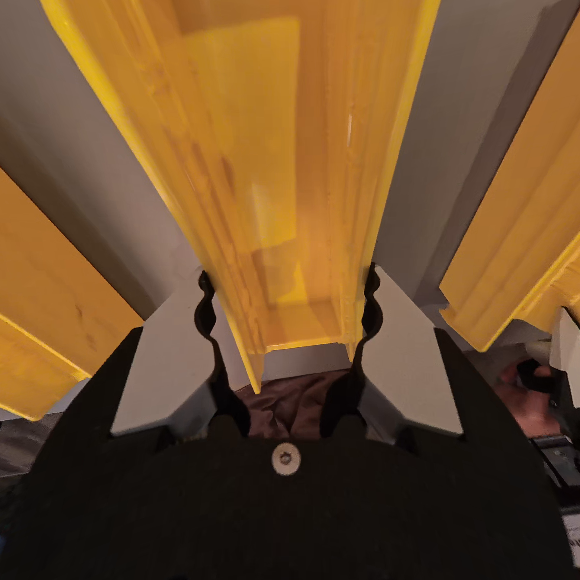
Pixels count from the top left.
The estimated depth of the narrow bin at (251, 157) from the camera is 7.1 inches.
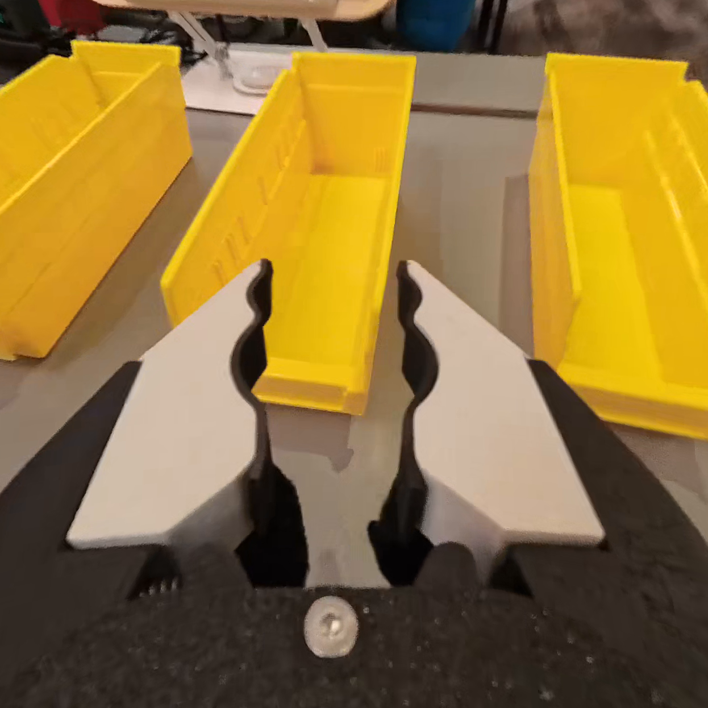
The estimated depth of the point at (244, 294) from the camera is 4.4 inches.
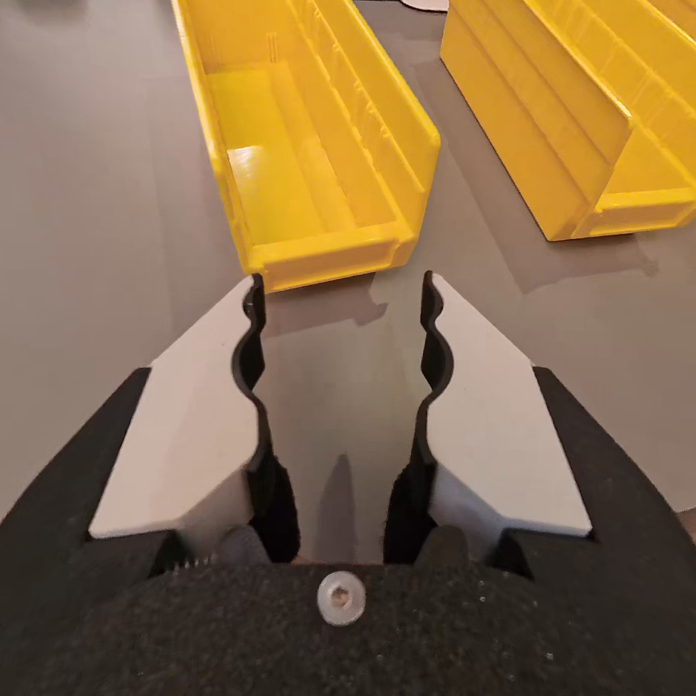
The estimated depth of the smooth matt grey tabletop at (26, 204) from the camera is 10.4 inches.
